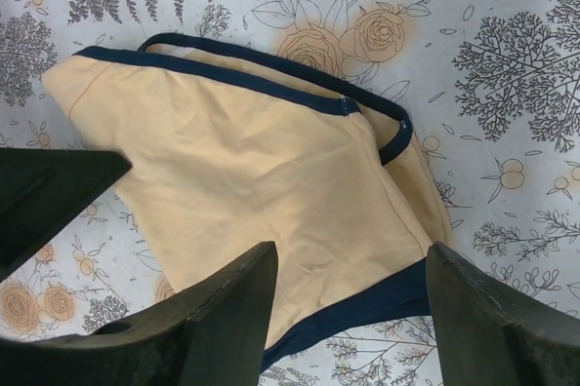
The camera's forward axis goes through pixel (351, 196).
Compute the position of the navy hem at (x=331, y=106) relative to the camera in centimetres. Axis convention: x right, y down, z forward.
(-1.0, -4.5, 21.2)
